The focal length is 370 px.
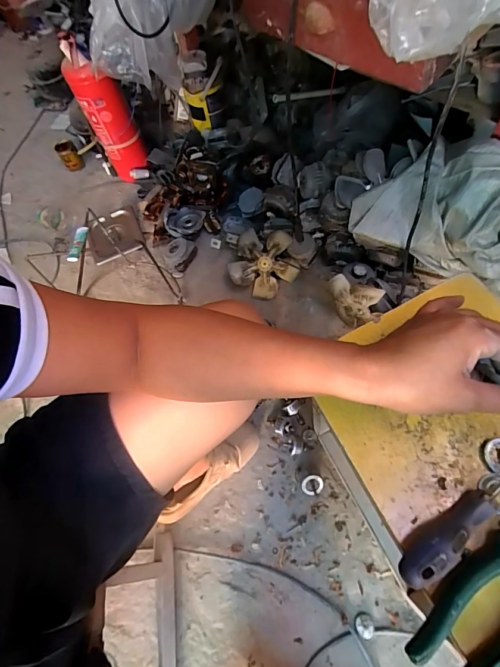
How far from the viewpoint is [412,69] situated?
0.392 m

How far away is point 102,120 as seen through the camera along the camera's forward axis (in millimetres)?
984

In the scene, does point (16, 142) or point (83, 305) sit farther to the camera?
point (16, 142)

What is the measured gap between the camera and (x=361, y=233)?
2.435ft

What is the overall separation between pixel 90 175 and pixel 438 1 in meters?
1.196

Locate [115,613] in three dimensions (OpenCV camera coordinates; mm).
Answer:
(-239, 493, 718)

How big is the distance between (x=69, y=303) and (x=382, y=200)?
2.158 ft

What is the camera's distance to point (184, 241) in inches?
39.28

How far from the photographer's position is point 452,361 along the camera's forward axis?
26.0 centimetres

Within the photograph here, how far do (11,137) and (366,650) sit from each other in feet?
5.971

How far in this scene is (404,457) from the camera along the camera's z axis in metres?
0.363

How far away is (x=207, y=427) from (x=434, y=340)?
23.7 centimetres

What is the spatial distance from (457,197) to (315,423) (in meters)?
0.506

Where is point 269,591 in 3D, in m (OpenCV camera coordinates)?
(0.036, 0.447, 0.696)

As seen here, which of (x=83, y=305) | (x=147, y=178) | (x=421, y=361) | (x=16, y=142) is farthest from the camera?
(x=16, y=142)

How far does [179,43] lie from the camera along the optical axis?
1194 millimetres

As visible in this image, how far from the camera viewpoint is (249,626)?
2.242ft

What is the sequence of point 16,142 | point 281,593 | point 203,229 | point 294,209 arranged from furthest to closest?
point 16,142 > point 203,229 > point 294,209 > point 281,593

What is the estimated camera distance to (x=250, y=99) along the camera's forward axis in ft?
3.850

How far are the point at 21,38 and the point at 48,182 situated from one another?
3.810 ft

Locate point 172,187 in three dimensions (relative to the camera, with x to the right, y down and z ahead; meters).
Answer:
(-0.239, -0.457, 1.104)

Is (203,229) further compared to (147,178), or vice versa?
(147,178)

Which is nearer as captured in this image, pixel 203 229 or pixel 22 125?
pixel 203 229
